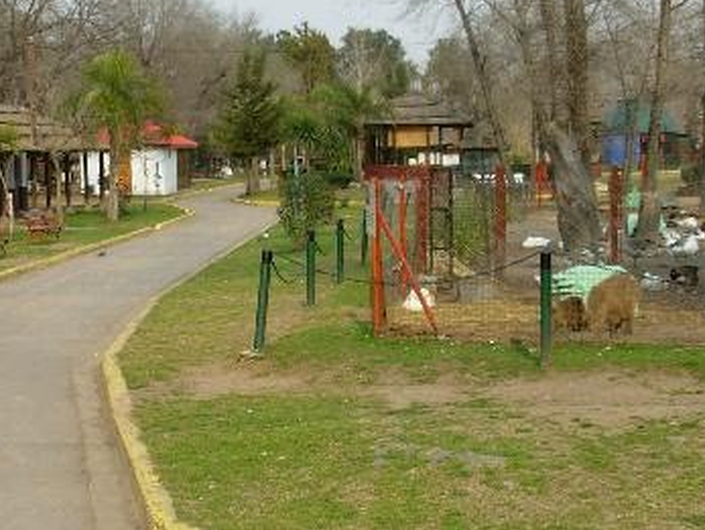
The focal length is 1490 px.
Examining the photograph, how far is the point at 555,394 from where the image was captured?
12107 mm

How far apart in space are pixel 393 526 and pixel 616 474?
1.64 metres

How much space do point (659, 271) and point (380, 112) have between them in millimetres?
41485

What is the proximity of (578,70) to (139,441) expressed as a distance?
650 inches

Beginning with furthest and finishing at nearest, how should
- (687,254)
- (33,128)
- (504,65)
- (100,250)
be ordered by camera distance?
1. (504,65)
2. (33,128)
3. (100,250)
4. (687,254)

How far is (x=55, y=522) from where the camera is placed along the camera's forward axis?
30.1ft

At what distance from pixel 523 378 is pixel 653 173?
72.4ft

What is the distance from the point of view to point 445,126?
2441 inches

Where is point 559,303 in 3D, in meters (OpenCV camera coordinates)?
(2.17, 0.41, 15.68)

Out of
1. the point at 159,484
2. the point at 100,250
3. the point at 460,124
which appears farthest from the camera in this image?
the point at 460,124

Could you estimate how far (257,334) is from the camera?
15157 mm

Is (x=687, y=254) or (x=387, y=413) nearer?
(x=387, y=413)

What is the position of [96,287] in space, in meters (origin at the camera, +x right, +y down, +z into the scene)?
(-4.40, 0.38, 25.52)

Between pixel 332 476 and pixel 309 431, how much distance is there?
148 centimetres

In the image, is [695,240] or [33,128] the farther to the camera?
[33,128]

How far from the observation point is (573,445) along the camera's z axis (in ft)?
32.6

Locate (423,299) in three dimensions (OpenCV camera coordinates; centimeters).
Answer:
(72, 35, 1516)

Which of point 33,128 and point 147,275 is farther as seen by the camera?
point 33,128

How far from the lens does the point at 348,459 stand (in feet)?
32.3

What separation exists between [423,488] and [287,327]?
327 inches

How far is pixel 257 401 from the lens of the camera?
1263 centimetres

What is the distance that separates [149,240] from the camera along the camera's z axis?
128ft

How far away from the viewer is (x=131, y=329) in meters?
18.5
